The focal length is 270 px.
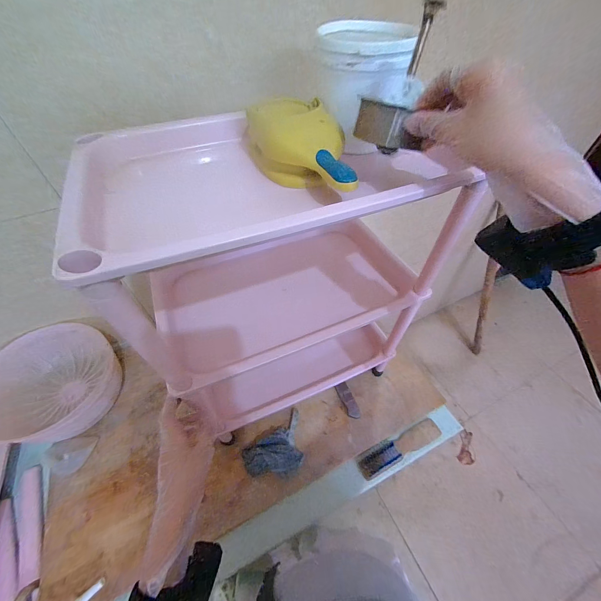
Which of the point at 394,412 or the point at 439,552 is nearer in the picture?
the point at 394,412

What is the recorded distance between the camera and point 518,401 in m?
1.323

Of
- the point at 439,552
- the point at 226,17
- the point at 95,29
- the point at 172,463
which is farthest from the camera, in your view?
the point at 439,552

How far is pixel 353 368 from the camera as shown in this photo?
61.4cm

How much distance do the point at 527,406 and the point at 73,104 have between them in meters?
1.862

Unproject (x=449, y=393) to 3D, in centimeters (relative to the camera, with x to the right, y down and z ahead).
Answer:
(74.9, 47.2, 137.8)

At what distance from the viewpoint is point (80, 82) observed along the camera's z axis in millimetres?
398

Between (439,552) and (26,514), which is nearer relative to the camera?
(26,514)

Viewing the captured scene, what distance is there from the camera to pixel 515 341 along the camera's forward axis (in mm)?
1414

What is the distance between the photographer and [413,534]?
1070 millimetres

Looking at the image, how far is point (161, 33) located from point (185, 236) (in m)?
0.309

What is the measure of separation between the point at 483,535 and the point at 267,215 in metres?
1.439

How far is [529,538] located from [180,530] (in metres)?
1.413

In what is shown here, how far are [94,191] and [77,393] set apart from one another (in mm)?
576

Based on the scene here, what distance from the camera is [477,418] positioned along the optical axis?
4.287ft

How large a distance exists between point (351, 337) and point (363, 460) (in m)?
0.268

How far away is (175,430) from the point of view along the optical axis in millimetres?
347

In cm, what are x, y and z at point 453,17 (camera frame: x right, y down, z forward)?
(31.5, -58.5, 56.6)

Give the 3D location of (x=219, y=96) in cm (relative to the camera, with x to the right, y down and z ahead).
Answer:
(-14.5, -36.6, 48.3)

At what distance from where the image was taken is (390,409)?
0.649m

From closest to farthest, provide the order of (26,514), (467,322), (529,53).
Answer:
(26,514) < (529,53) < (467,322)

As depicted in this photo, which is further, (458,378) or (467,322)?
(467,322)

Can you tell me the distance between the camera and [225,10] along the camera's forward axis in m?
0.417
